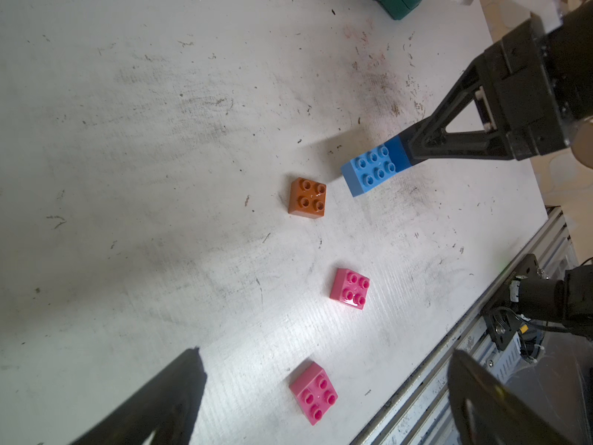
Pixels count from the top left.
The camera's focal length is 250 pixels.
(1) Suppose a hand presses on the camera-view right side of the blue brick at column 372, row 167 and shoves it sideways; will the blue brick at column 372, row 167 go toward the gripper or away from the gripper?
Solution: toward the gripper
(2) Trimming the image from the bottom edge upward, which of the pink brick at column 312, row 390 or the orange brick at column 308, row 193 stays visible longer?
Solution: the orange brick
